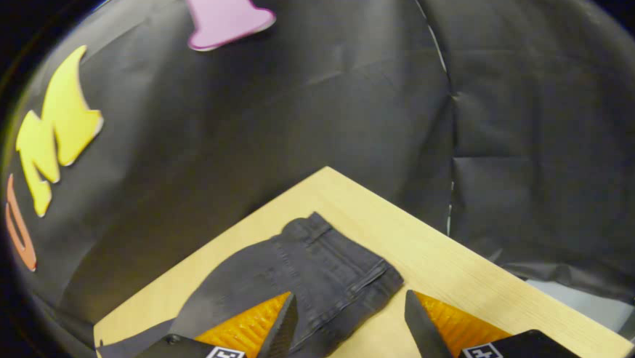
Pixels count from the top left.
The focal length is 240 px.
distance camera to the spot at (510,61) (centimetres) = 35
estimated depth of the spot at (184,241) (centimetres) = 45
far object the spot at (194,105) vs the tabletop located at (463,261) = spot at (194,105)
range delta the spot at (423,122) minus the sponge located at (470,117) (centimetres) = not in view
